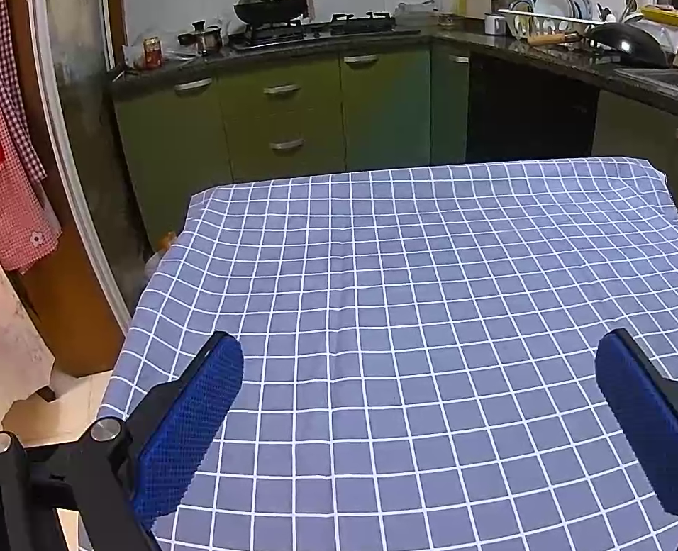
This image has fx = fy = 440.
- From the point at (508, 10), how far is the point at (493, 110)?
(A) 0.05 meters
(B) 0.23 meters
(C) 0.47 meters
(D) 0.11 meters
- (C) 0.47 meters
- How far is it from the point at (605, 223) over to the point at (189, 103)?
(A) 3.03 meters
(B) 1.40 meters
- (B) 1.40 meters
- What's the range from the camera to the point at (87, 365)?
(A) 0.71 meters
(B) 1.25 meters
(C) 0.40 meters
- (B) 1.25 meters
- what is distance between the point at (142, 331) and the point at (461, 55)
(A) 1.48 meters
(B) 0.84 meters
(C) 2.60 meters
- (A) 1.48 meters
- Let me know the depth of the point at (461, 55).
(A) 2.67 meters
(B) 1.40 meters
(C) 0.73 meters
(D) 0.39 meters
- (B) 1.40 meters
- In this photo, does the point at (142, 331) lie less than 0.2 meters from the point the shot was taken from?
(A) No
(B) Yes
- (A) No
- The point at (605, 223) nearer to the lens than the point at (508, 10)?
(A) No
(B) Yes
- (B) Yes
